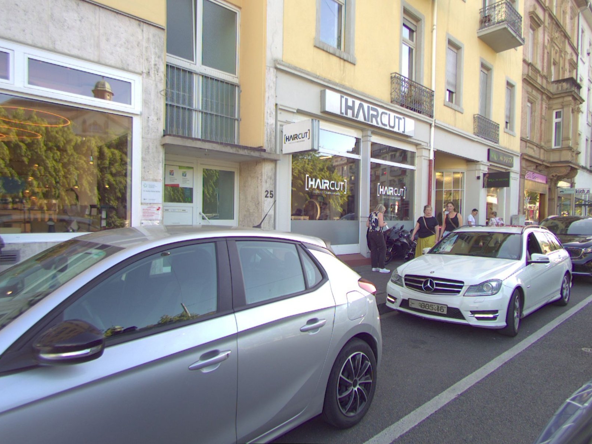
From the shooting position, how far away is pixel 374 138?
418 inches

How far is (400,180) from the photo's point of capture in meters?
14.6

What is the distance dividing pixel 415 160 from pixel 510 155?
24.7 ft

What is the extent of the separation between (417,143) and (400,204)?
2.56 metres

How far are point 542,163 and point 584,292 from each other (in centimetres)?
1548

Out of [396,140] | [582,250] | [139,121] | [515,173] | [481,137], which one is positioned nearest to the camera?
[139,121]

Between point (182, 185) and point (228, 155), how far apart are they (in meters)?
1.12

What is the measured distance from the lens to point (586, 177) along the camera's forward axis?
28.4 metres

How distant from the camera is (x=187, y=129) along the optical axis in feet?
24.2

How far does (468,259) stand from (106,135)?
726cm

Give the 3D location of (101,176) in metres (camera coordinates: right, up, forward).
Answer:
(-4.27, 0.96, 7.87)

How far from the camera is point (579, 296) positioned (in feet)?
24.7

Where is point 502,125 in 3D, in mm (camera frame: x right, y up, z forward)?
(9142, 4150, 16636)

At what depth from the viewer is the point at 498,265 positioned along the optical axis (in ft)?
16.9

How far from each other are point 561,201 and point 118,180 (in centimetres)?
2564

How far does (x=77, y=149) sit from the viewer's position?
374 inches

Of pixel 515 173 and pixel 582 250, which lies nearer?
pixel 582 250

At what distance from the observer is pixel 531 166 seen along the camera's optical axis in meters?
19.3

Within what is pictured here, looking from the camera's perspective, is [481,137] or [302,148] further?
[481,137]

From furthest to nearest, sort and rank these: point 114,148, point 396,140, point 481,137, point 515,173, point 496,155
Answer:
point 515,173 > point 496,155 > point 481,137 > point 396,140 > point 114,148

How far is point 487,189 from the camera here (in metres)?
15.8

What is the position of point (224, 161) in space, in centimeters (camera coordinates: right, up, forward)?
(-158, 128, 801)
